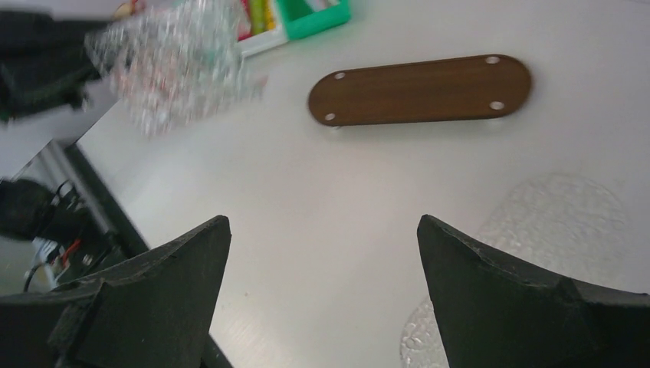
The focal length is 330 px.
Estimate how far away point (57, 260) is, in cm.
57.9
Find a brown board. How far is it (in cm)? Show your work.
Location: (474, 87)
Opposite edges: (309, 106), (531, 82)
Span in the image = √((531 − 309)² + (106 − 82)²) = 223 px
Actual span ≈ 29.9 cm
Depth = focal length × actual span ÷ span in the image = 330 × 29.9 ÷ 223 = 44.2 cm
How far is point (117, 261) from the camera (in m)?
0.532
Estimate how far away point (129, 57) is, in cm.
24.7
